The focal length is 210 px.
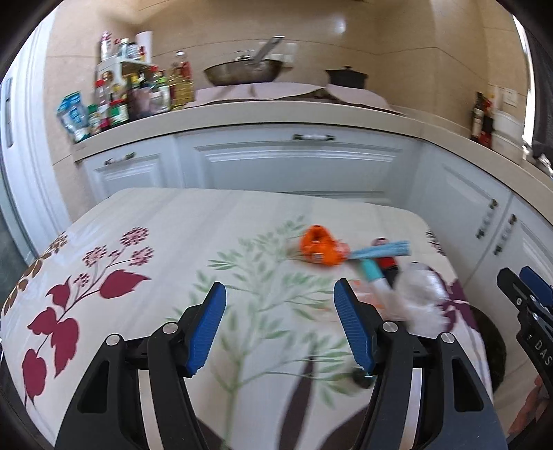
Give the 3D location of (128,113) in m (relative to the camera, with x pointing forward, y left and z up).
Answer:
(0.479, 0.494, 0.390)

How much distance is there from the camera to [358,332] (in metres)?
0.08

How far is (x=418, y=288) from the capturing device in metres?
0.16

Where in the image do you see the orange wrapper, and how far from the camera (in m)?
(320, 250), 0.237 m

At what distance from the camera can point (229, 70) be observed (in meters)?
0.56

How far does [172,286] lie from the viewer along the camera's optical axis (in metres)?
0.22

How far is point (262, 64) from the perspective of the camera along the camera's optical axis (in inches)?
21.79

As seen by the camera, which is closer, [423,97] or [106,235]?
[106,235]

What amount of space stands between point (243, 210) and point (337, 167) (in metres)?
0.39

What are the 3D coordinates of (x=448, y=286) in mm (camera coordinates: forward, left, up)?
(210, -225, -72)

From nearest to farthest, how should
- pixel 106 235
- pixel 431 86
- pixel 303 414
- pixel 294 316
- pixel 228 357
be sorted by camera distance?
pixel 303 414
pixel 228 357
pixel 294 316
pixel 106 235
pixel 431 86

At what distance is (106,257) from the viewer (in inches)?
9.88

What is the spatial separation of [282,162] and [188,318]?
56.6 centimetres

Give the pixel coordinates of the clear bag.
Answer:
(420,298)

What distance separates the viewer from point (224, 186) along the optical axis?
0.62 meters

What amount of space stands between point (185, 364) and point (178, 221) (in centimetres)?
31.2

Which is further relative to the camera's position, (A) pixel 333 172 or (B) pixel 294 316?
(A) pixel 333 172

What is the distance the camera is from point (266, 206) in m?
0.37

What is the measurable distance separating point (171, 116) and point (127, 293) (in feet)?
1.53
